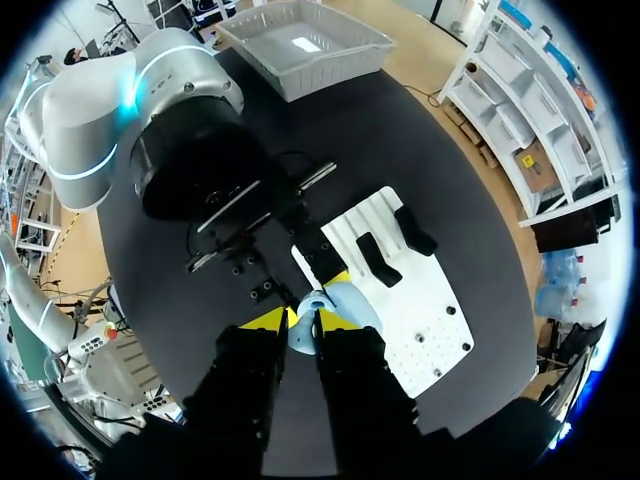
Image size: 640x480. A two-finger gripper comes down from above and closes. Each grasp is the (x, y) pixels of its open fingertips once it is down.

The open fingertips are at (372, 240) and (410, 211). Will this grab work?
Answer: No

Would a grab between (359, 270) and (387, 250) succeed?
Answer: Yes

